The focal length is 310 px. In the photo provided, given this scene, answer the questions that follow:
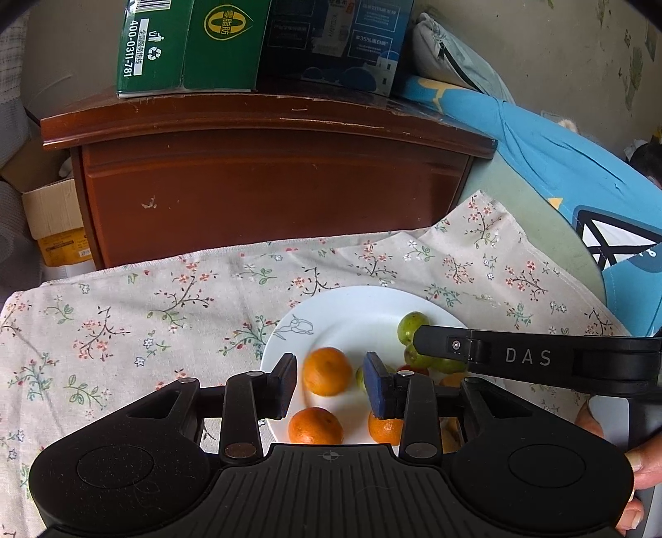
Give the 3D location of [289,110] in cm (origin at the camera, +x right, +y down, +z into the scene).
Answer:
(-3.5, -14.2, 22.0)

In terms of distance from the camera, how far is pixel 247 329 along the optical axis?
0.246 metres

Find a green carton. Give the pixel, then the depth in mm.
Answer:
(186, 45), 155 mm

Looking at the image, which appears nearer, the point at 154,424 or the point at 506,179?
the point at 154,424

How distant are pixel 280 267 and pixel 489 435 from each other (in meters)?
0.259

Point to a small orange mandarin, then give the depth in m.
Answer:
(327, 371), 0.209 m

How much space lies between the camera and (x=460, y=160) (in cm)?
35.0

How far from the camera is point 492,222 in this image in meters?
0.344

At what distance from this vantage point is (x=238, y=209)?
28.4cm

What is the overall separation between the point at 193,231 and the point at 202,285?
56mm

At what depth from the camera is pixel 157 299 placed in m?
0.247

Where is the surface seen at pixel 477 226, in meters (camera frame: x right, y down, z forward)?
(0.184, -0.076, 0.357)

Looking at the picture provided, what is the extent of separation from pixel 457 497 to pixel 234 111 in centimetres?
25.6

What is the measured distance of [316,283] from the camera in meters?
0.296

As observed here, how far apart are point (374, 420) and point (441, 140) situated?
0.945ft

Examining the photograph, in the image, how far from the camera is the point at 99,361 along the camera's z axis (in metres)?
0.188

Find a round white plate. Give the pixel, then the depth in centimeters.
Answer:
(352, 306), 27.8 centimeters

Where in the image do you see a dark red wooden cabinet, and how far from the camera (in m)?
[269,186], 0.280 m

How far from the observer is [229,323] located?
0.809 feet

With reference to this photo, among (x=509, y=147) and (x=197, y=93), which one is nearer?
(x=197, y=93)

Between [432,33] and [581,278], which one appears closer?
[581,278]
